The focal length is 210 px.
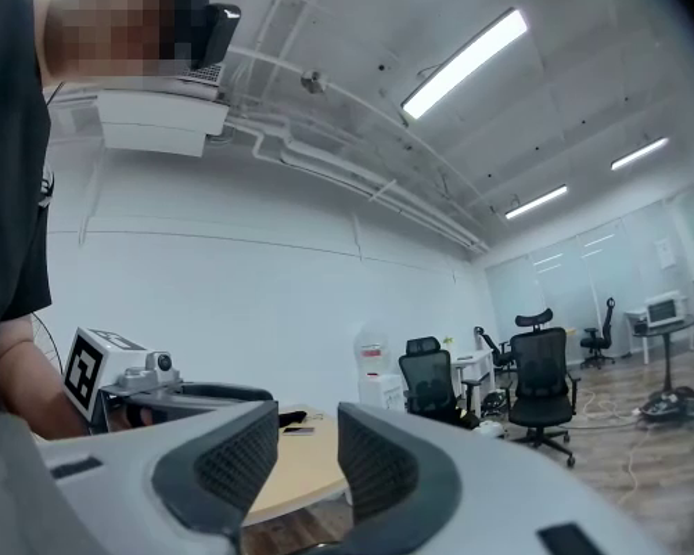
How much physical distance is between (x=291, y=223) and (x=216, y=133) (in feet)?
3.50

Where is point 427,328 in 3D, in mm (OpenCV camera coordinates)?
(1187, 723, 2981)

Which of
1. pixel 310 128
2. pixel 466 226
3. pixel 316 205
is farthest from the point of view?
pixel 466 226

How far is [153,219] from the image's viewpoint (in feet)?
4.01

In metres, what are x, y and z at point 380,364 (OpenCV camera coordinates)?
(0.323, 0.794, 1.843)

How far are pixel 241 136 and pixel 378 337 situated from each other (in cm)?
249.0

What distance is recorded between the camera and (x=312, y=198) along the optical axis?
2390 millimetres

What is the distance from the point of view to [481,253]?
5071 mm

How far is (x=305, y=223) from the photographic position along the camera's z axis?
2182 millimetres

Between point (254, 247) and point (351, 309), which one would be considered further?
point (351, 309)

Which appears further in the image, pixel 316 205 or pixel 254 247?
pixel 316 205

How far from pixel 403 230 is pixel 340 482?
342.7cm

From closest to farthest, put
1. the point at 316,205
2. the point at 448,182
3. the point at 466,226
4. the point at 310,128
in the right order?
the point at 310,128 < the point at 316,205 < the point at 448,182 < the point at 466,226

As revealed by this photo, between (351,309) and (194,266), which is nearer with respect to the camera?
(194,266)

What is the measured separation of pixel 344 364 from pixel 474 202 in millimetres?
4307

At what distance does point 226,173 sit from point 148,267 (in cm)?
119.5

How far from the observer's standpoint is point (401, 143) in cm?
295.9

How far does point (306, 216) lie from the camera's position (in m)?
2.23

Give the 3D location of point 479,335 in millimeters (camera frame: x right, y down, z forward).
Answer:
(2952, 1188, 4240)

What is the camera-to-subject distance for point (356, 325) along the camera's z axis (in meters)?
2.14

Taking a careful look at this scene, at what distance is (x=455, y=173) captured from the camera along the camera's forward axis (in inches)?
145.09

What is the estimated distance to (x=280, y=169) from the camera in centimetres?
224.8

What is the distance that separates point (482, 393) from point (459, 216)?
364.8 cm
